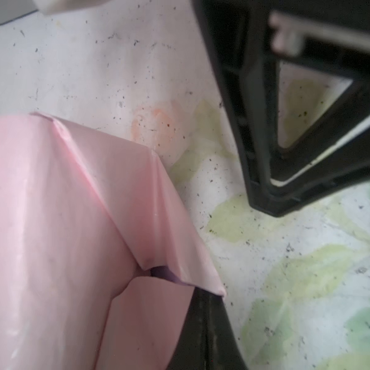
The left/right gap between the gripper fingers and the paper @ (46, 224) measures 0.06 metres left.
